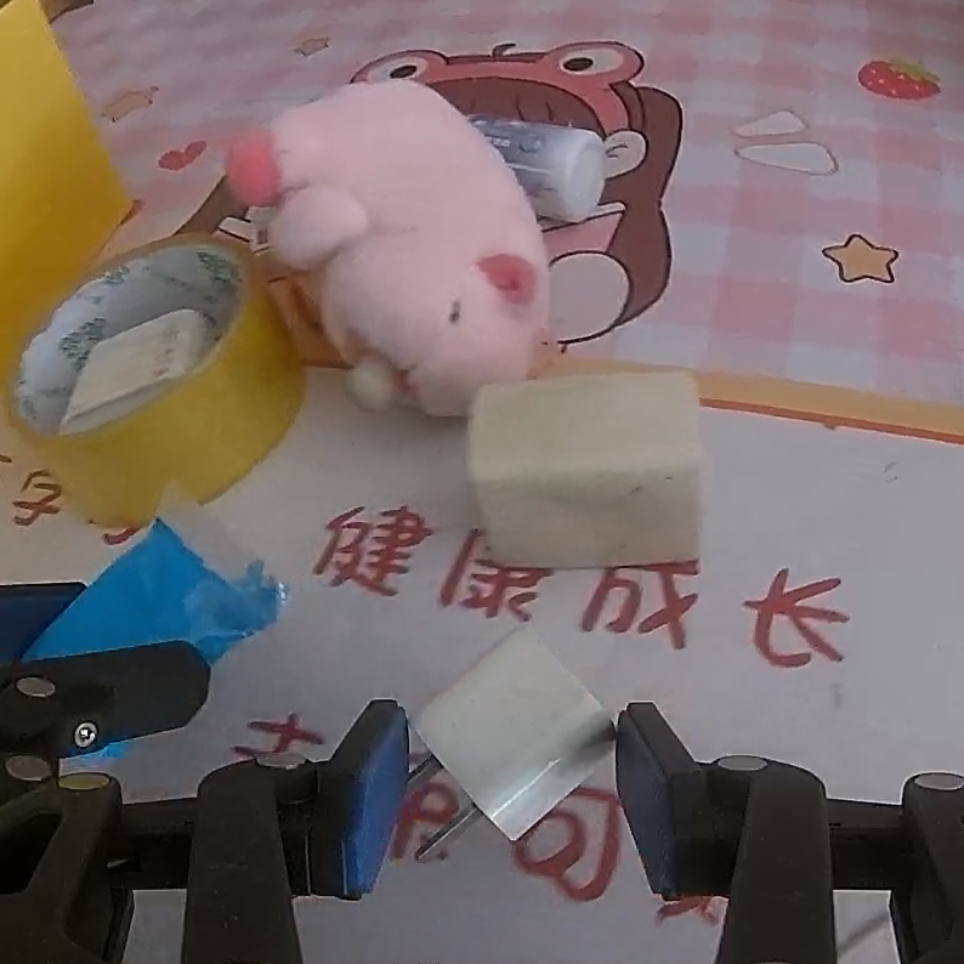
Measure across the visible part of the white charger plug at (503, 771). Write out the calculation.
True span ≈ 2.6 cm
Edge pixels: (437, 696), (543, 816)
Span in pixels = √((543 - 437)² + (816 - 696)²) = 160 px
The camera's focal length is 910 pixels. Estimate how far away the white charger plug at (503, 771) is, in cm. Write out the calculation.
Depth = focal length · true span / span in pixels = 910 · 2.6 / 160 = 14.8 cm
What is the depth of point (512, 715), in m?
0.143
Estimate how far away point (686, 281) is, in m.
0.284
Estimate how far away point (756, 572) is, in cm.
21.9
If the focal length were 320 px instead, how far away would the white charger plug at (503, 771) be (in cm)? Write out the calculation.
Depth = focal length · true span / span in pixels = 320 · 2.6 / 160 = 5.2 cm
